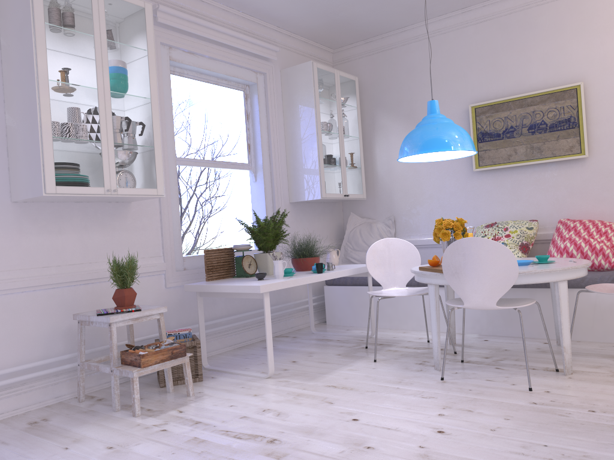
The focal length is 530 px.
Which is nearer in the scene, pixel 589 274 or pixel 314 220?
pixel 589 274

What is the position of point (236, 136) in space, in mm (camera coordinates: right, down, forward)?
(-652, -862, 4918)

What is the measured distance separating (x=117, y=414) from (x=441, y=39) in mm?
4377

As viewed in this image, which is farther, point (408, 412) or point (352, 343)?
point (352, 343)

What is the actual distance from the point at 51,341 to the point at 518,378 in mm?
2830

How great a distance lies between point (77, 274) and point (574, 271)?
308cm

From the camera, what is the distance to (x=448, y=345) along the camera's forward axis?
404cm

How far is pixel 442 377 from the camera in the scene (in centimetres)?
316

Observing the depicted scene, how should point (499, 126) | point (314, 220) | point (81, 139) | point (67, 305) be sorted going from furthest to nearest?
point (314, 220) > point (499, 126) > point (67, 305) > point (81, 139)

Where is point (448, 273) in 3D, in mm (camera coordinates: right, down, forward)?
(836, 256, 3134)

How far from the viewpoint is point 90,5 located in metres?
3.21

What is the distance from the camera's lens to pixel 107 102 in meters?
3.26

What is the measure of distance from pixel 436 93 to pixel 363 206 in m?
1.41

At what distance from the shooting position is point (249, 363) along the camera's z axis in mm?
3888

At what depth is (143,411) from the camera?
2954 mm

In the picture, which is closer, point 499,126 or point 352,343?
point 352,343

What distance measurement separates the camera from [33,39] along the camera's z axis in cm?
294

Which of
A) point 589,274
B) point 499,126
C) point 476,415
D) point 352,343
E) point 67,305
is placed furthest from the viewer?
point 499,126

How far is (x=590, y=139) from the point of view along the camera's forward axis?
4463mm

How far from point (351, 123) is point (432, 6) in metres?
1.33

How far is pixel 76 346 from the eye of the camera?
343 centimetres

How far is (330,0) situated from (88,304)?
3192 millimetres

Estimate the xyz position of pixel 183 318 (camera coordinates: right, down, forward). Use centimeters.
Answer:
(-96, 69, 413)
